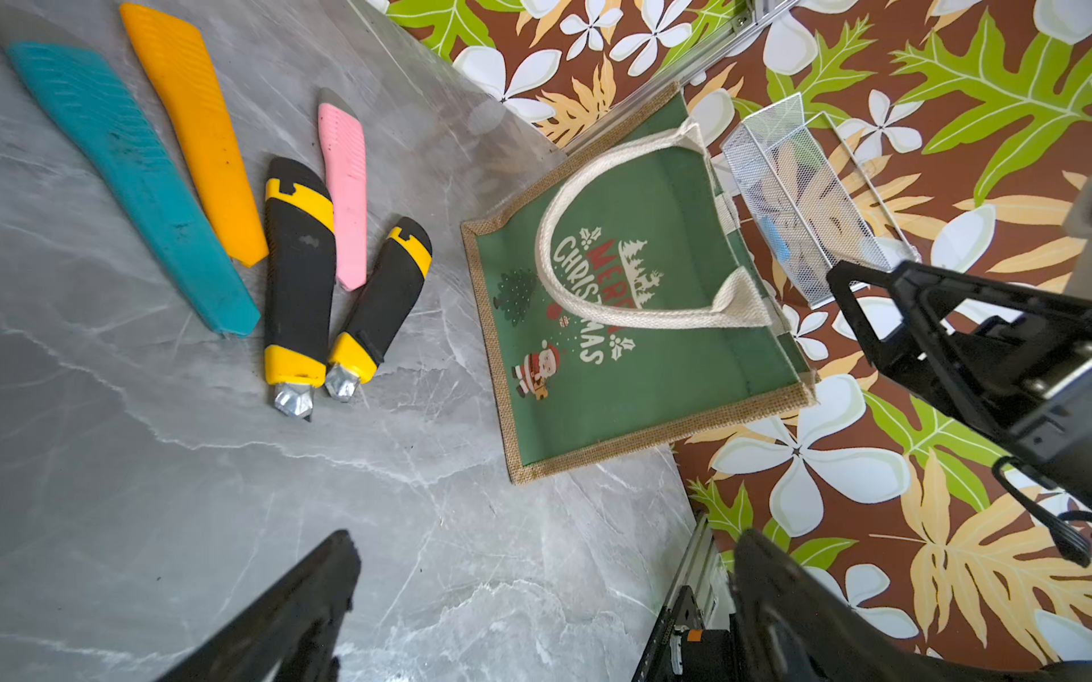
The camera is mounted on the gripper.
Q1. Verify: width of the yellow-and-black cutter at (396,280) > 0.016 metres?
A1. Yep.

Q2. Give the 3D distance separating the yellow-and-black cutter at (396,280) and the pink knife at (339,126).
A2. 0.123 metres.

